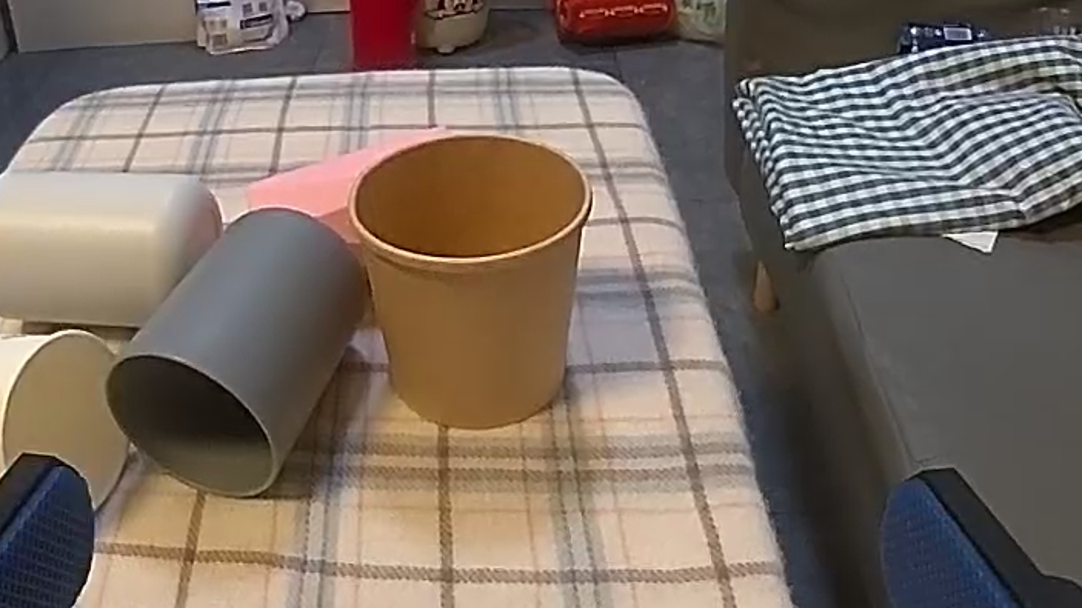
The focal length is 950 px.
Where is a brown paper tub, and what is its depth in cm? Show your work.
Location: (471, 225)
Opposite edges: (436, 422), (482, 135)
Apparent span = √((482 − 436)² + (422 − 135)²) = 291 px
Real span ≈ 11.7 cm
Depth = focal length × real span ÷ apparent span = 950 × 11.7 ÷ 291 = 38.2 cm
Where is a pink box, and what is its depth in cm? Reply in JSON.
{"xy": [317, 191], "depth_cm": 42.1}
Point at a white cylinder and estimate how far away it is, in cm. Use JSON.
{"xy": [70, 247], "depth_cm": 38.2}
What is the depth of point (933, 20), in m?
1.06
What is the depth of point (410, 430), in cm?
36.9
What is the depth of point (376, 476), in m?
0.35
